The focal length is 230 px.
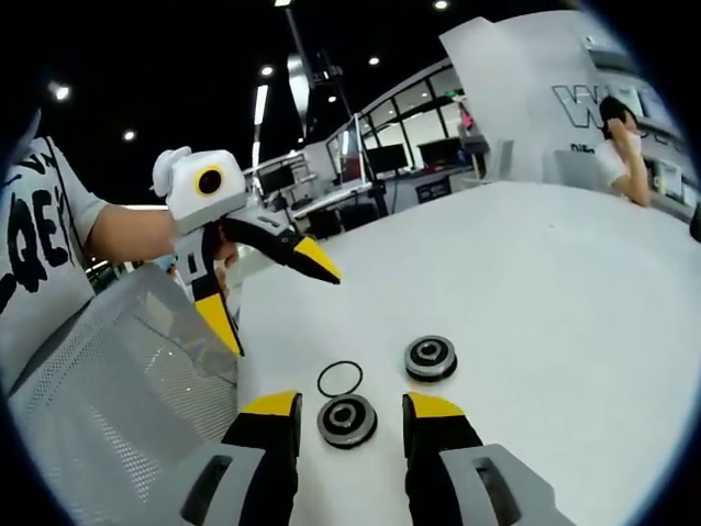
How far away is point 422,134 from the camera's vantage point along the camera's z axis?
3408 millimetres

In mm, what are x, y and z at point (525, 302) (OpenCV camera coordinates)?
(191, 40, 198)

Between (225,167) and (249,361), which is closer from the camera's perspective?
(225,167)

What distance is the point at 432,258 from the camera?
14.30 inches

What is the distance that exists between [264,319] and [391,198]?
2.07 metres

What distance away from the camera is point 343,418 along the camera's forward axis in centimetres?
13.2

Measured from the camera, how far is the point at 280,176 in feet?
11.45

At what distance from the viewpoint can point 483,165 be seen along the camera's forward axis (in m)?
2.03

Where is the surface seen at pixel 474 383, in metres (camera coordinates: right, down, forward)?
(0.095, 0.091, 0.142)

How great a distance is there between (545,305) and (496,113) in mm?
2425

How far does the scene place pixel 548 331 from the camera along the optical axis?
0.495ft

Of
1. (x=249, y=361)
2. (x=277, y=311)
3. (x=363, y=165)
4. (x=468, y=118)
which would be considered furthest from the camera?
(x=468, y=118)

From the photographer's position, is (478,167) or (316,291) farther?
(478,167)

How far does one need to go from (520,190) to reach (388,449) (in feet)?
2.99

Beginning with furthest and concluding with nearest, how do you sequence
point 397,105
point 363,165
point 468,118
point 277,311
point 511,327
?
point 397,105, point 468,118, point 363,165, point 277,311, point 511,327

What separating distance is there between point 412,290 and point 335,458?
0.730 ft

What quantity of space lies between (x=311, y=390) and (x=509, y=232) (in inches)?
16.91

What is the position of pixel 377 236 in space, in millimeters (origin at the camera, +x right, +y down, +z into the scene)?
(65, -64, 561)

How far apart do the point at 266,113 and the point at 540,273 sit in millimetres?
4187

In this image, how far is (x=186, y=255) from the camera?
0.17 metres

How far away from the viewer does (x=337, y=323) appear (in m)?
0.28

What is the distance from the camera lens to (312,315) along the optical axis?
1.012ft
